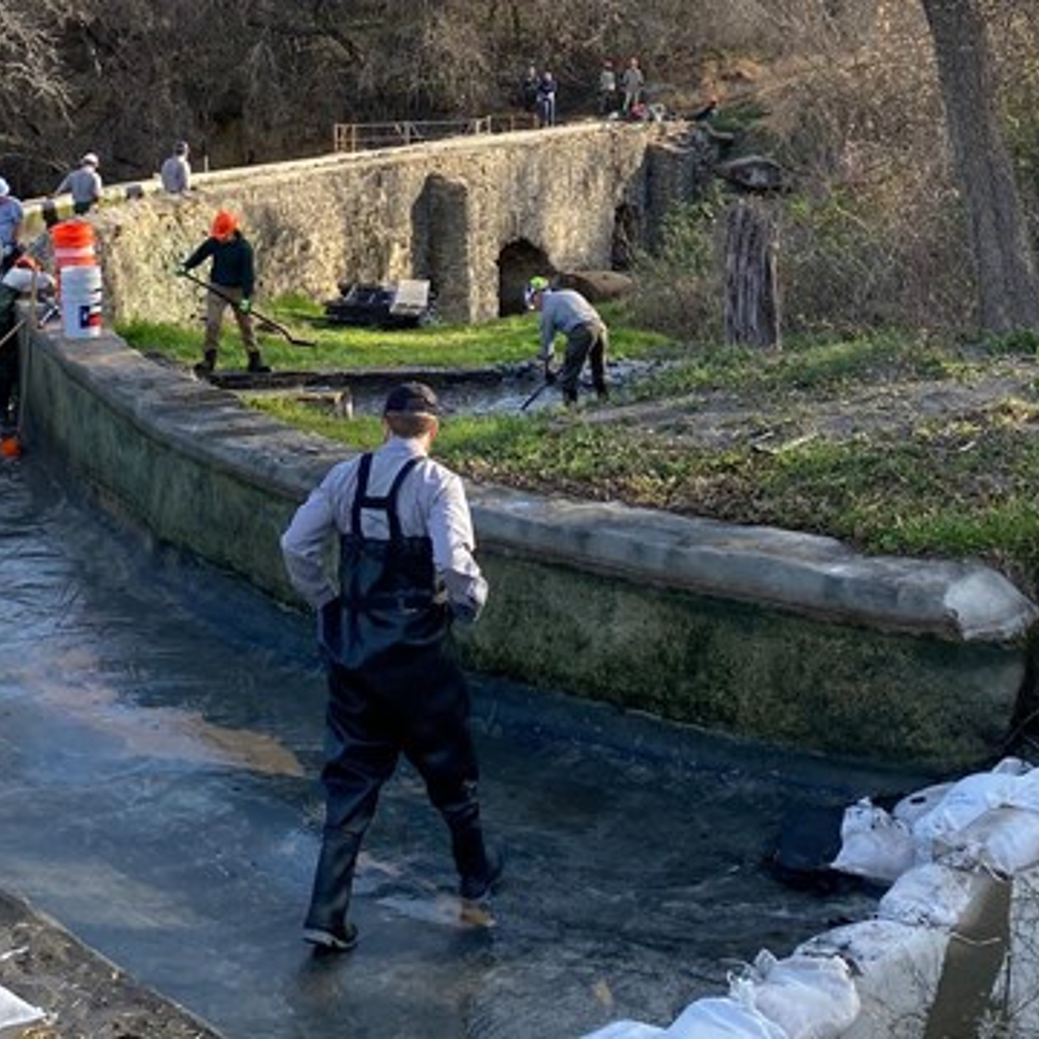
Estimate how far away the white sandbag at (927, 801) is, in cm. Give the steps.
Edge pixels: (903, 824), (953, 781)
True size ≈ 22.3 cm
Apparent size = √((953 - 903)² + (824 - 781)²) = 66 px
Focal length ≈ 2040 px
Depth = focal length × true size / apparent size = 2040 × 22.3 / 66 = 689.3 cm
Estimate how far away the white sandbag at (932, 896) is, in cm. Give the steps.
Edge pixels: (876, 915), (989, 877)
True size ≈ 36.5 cm
Apparent size = √((989 - 876)² + (915 - 877)²) = 119 px
Depth = focal length × true size / apparent size = 2040 × 36.5 / 119 = 625.7 cm
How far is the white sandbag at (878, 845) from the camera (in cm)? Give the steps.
Edge pixels: (838, 832), (916, 852)
True size ≈ 26.0 cm
Apparent size = √((916 - 838)² + (852 - 832)²) = 81 px
Depth = focal length × true size / apparent size = 2040 × 26.0 / 81 = 654.8 cm
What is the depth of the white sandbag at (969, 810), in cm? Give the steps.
Edge pixels: (922, 851), (1018, 772)
True size ≈ 40.5 cm
Apparent size = √((1018 - 922)² + (851 - 772)²) = 124 px
Depth = focal length × true size / apparent size = 2040 × 40.5 / 124 = 666.3 cm
